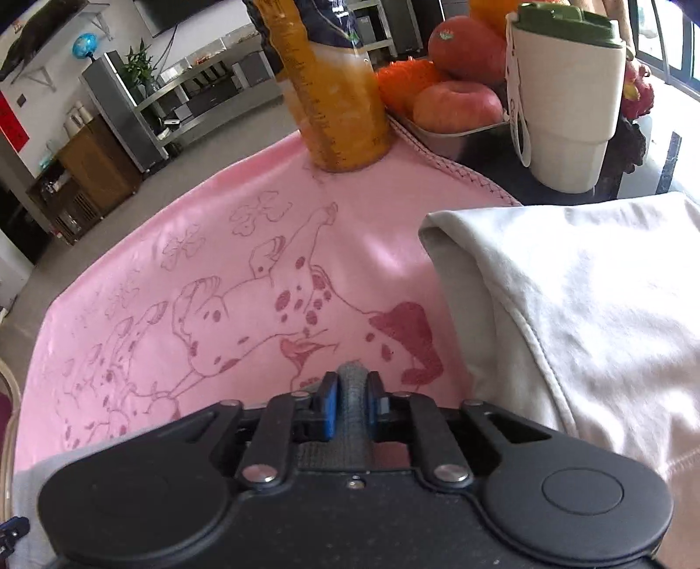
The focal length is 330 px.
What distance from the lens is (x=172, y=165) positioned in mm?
1703

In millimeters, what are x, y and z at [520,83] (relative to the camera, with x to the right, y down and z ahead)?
(119, -161, 176)

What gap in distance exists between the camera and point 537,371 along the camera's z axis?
9.3 centimetres

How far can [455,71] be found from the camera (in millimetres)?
239

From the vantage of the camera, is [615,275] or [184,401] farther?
[184,401]

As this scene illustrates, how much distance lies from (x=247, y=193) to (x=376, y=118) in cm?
16.1

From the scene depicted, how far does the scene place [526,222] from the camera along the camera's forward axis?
12.8 cm

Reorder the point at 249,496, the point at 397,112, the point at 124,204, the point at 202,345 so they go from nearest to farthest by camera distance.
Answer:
the point at 249,496, the point at 202,345, the point at 397,112, the point at 124,204

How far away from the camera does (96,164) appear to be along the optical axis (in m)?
1.42

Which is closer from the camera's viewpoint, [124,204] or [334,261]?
[334,261]

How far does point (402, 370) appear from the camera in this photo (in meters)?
0.17

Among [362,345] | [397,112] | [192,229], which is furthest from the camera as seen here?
[192,229]

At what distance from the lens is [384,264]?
8.28 inches

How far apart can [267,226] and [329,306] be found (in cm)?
12.0

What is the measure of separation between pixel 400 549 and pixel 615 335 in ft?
0.35

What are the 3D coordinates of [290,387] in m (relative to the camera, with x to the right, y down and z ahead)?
(-0.039, 0.049, 0.184)

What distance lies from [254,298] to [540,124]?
9.94 inches

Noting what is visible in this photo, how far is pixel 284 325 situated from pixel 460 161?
19.4cm

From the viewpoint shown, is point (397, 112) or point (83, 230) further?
point (83, 230)

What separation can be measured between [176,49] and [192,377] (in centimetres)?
221.8

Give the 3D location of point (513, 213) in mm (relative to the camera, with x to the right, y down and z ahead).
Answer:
(71, -40, 132)

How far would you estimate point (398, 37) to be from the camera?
1.53 metres

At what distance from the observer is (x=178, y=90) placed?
150.0 cm
